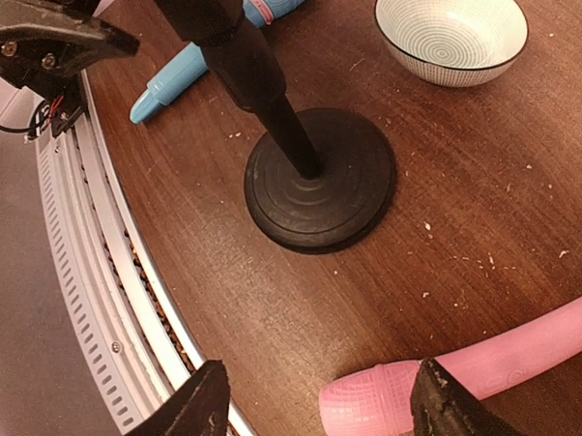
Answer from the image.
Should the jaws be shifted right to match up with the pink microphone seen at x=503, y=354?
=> Yes
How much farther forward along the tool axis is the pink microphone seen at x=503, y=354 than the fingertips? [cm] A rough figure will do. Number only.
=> 4
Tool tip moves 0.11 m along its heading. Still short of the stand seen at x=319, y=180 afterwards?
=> Yes
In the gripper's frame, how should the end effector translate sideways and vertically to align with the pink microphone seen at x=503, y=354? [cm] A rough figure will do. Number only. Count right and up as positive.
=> 10, -5
